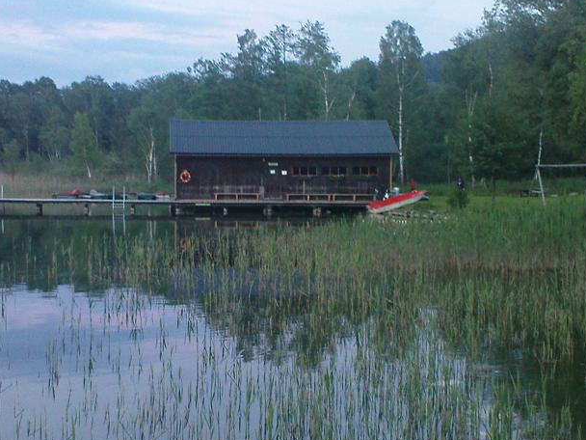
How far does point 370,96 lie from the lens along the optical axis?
58.7m

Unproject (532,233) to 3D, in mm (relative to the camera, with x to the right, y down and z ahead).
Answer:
(4417, 248, 17451)

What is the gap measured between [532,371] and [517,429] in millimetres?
2317

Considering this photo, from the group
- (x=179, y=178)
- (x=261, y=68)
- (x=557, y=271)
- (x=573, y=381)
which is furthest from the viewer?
(x=261, y=68)

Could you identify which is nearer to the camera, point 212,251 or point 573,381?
point 573,381

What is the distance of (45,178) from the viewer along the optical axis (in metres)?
60.4

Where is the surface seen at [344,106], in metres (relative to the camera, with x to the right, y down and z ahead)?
(3.12, -6.91, 57.55)

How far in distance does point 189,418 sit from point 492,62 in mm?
52092

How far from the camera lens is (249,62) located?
2448 inches

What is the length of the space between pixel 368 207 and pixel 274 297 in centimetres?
2014

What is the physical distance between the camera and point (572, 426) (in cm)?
863

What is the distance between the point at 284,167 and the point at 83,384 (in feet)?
105

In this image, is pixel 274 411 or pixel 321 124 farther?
pixel 321 124

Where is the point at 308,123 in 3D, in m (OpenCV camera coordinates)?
(0.73, -4.57, 44.36)

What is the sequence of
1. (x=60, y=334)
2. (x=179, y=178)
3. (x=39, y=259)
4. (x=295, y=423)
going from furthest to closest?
(x=179, y=178) > (x=39, y=259) > (x=60, y=334) > (x=295, y=423)

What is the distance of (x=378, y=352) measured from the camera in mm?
10219

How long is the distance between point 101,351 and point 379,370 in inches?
166

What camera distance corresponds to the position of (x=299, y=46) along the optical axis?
63355 millimetres

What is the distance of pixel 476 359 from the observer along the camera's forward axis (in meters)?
10.8

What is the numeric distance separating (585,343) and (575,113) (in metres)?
20.9

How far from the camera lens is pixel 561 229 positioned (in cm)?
1723

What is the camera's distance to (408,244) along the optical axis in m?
18.9

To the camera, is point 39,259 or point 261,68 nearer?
point 39,259
